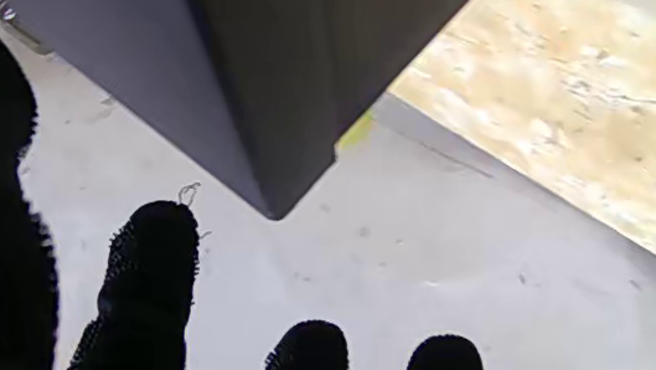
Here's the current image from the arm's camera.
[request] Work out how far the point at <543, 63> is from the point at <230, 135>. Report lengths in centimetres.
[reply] 21 cm
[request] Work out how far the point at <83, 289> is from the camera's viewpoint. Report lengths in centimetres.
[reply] 41 cm
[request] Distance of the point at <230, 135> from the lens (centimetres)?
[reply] 17 cm
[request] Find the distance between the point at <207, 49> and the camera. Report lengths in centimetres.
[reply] 14 cm
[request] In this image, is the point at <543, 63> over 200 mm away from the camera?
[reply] Yes
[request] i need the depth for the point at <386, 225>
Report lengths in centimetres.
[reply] 43 cm
